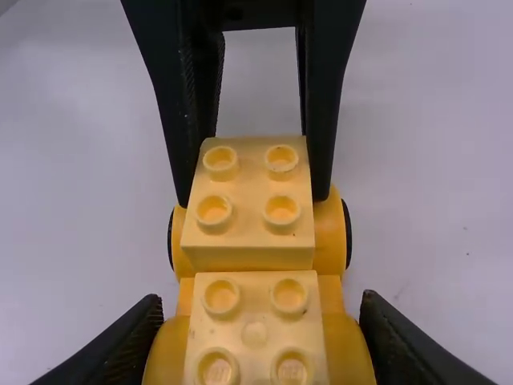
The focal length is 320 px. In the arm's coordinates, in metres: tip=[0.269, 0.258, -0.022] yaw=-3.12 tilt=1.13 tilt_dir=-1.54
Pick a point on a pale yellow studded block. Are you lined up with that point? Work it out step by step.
Pale yellow studded block: at (248, 204)
Spot straight below the gripper: (259, 311)
Gap right in the picture: about -0.001 m
Gap up in the picture: about 0.016 m
Picture right, in the arm's axes = (cos(yaw), sin(yaw)) = (cos(-3.12), sin(-3.12)) = (-1.000, -0.022)
Picture up, in the arm's axes = (-sin(yaw), cos(yaw)) = (0.022, -1.000)
Move = gap right * picture right + gap up * picture up = -0.001 * (-1.000, -0.022) + 0.016 * (0.022, -1.000) = (0.001, -0.016) m
New position = tip + move = (0.269, 0.258) + (0.001, -0.016) = (0.270, 0.242) m
Length of the move = sqrt(0.001^2 + (-0.016)^2) = 0.016 m
Lined up (within 0.02 m)? 0.016 < 0.02, so yes
